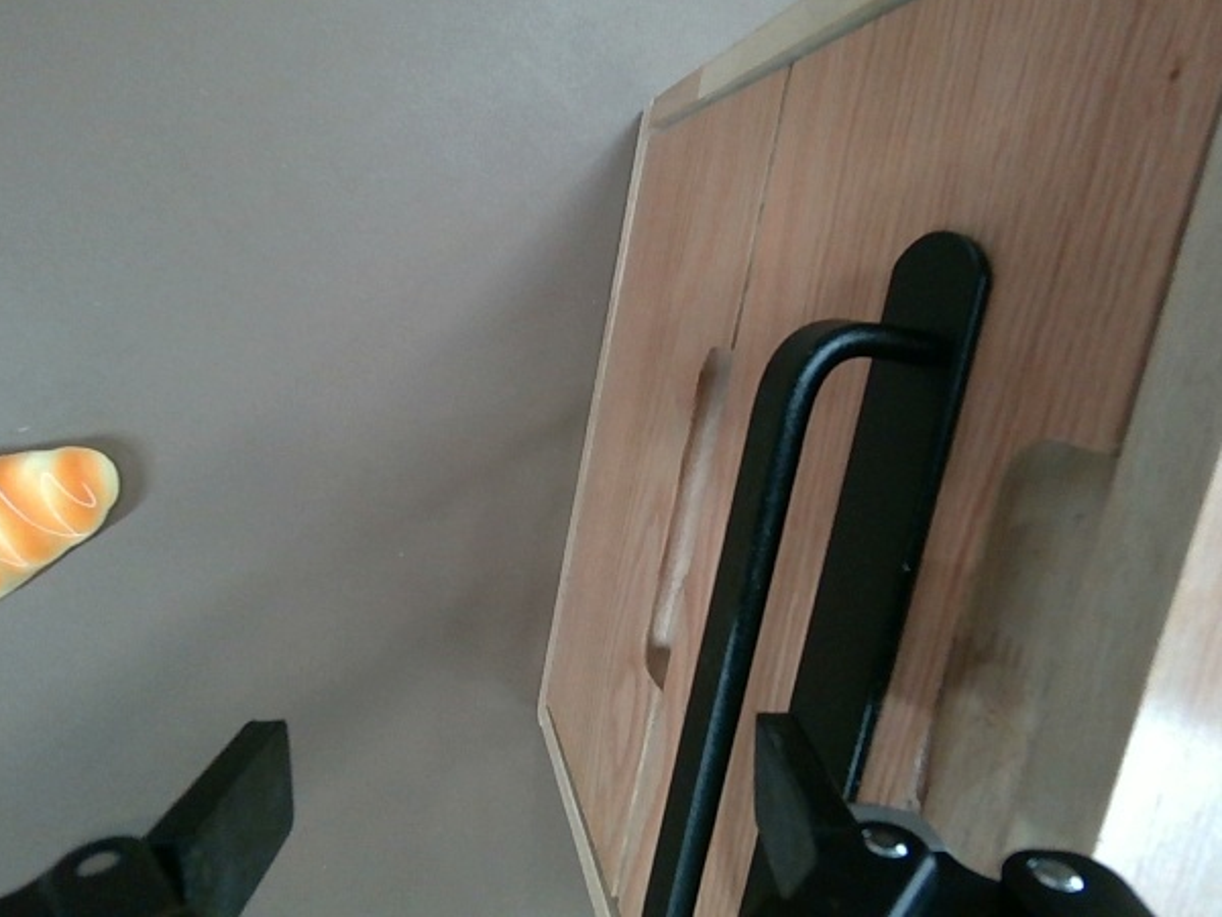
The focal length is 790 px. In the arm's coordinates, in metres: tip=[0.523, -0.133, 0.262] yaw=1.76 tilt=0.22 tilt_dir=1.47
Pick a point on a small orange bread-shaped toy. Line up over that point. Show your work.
Small orange bread-shaped toy: pixel (3, 518)
Where the gripper would land: (447, 433)
Offset right in the image ≈ -0.194 m
Offset up in the image ≈ -0.020 m
Image right, in the arm's axes = (cos(yaw), sin(yaw)) = (cos(1.76), sin(1.76)) = (-0.188, 0.982)
Image up, in the arm's axes = (-sin(yaw), cos(yaw)) = (-0.982, -0.188)
Move = offset right * image right + offset up * image up = -0.194 * (-0.188, 0.982) + (-0.020) * (-0.982, -0.188) = (0.056, -0.187) m
Target = tip + move = (0.523, -0.133) + (0.056, -0.187) = (0.579, -0.320) m
Distance to move = sqrt(0.056^2 + (-0.187)^2) = 0.195 m
Lined up to begin with (within 0.02 m)? 0.195 >= 0.02, so no
